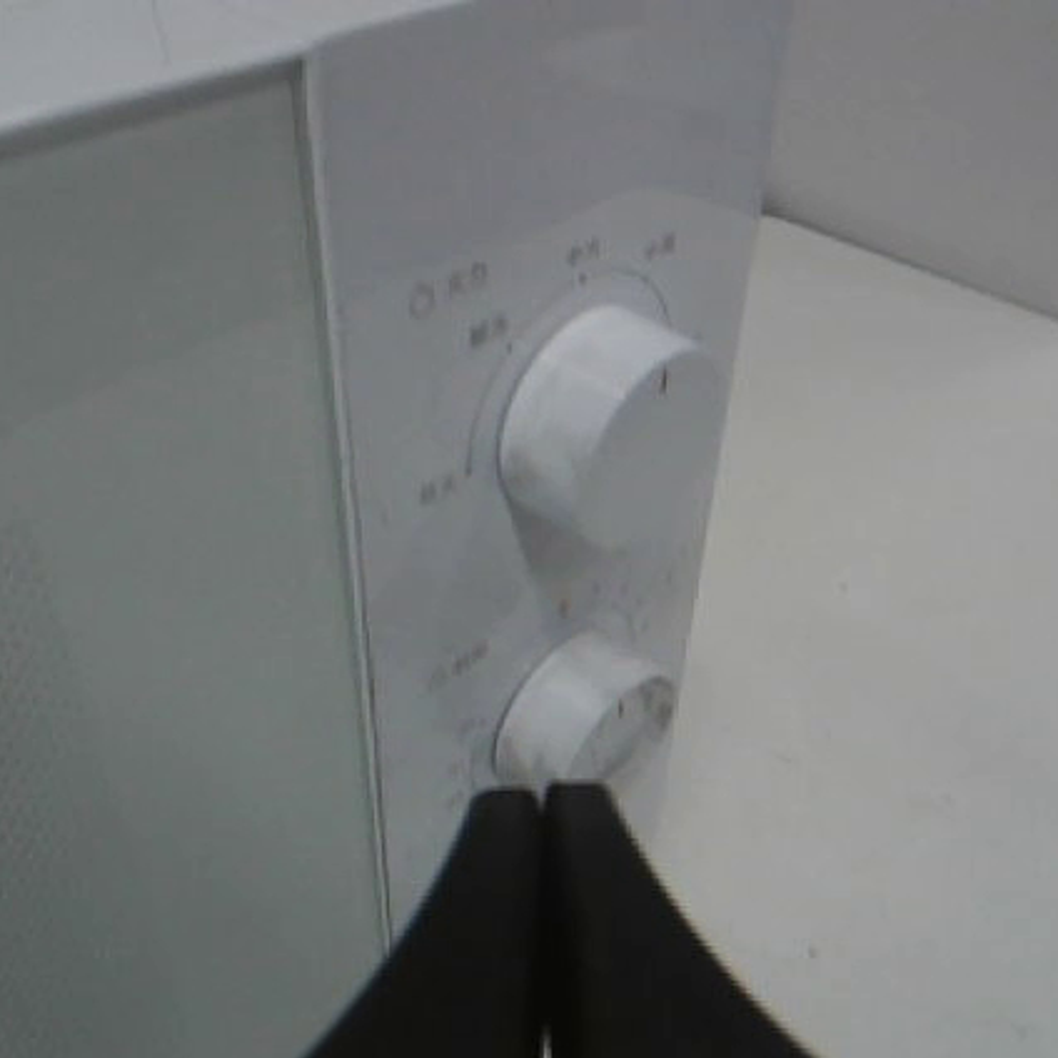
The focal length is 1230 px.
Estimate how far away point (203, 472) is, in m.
0.17
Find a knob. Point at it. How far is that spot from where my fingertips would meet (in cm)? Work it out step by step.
Where the fingertips would meet: at (526, 867), depth ~ 12.1 cm
Knob: at (612, 425), depth ~ 21.8 cm
Ahead = object depth - fingertip depth = 21.8 - 12.1 = 9.7 cm
Right of the fingertips ~ 1.5 cm
Down from the fingertips ~ -5.3 cm
Distance = sqrt(ahead**2 + right**2 + down**2) = sqrt(9.7**2 + 1.5**2 + (-5.3)**2) = 11.2 cm
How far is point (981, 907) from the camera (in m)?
0.37
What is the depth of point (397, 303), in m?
0.19
